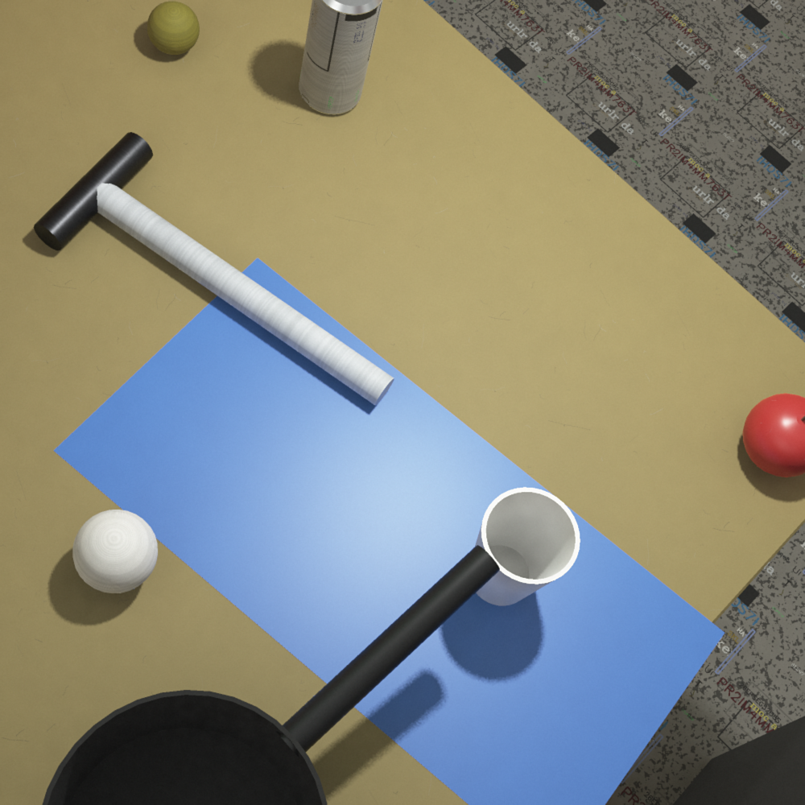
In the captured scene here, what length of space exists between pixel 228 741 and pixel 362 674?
5.08 inches

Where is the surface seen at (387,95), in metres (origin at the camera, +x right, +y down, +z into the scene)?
(-0.013, -0.261, 1.150)

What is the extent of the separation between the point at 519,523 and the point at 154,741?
29.1 cm

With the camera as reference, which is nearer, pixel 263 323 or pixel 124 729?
pixel 124 729

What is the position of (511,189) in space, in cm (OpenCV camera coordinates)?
(9.1, -17.8, 113.1)

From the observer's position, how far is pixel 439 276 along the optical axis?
1085 millimetres

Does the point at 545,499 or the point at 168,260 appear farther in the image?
the point at 168,260

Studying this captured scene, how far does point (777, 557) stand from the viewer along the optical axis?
1934mm

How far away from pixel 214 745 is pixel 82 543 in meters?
0.16

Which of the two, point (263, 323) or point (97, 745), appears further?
point (263, 323)

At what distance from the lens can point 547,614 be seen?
0.98 m

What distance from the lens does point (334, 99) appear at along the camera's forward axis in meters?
1.11

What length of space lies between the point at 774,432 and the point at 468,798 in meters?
0.35

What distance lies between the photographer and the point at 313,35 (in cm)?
105.6

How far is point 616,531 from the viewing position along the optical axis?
40.12 inches

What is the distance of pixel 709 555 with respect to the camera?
3.359 feet

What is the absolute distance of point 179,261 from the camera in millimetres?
1029
